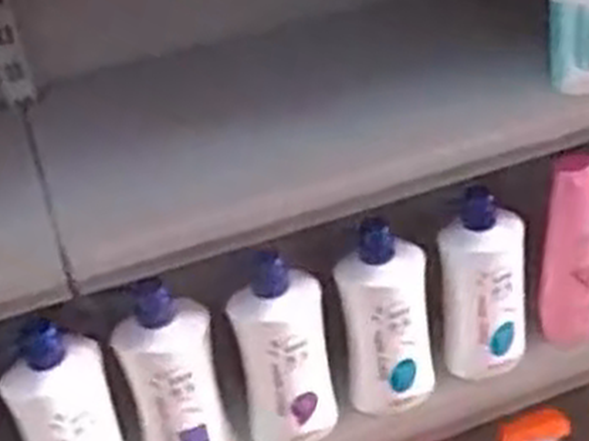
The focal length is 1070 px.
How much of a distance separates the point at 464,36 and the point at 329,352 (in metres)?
0.37

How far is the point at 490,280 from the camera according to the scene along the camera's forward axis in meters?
1.12

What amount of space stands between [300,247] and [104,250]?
191 mm

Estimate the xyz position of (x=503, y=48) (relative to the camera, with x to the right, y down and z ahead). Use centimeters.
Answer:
(22.2, -18.3, 112.1)

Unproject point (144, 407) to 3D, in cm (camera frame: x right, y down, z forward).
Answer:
(-14.2, 17.7, 106.3)

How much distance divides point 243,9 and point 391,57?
8.69 inches

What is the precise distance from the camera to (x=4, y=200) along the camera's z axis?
92.8 cm

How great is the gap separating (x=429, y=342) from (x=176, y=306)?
0.28 metres

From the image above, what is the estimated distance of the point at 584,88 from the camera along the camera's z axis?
1049mm

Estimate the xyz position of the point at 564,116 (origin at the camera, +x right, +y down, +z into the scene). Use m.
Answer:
(0.261, -0.100, 1.018)

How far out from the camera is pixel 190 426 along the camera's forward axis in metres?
1.06

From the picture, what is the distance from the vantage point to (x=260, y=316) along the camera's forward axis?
1038 millimetres

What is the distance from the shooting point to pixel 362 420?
1152 mm

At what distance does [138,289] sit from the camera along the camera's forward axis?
3.269 ft

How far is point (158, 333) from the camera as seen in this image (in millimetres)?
1027

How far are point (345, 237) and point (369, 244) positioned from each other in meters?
0.03

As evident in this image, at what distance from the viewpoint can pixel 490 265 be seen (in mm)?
1108
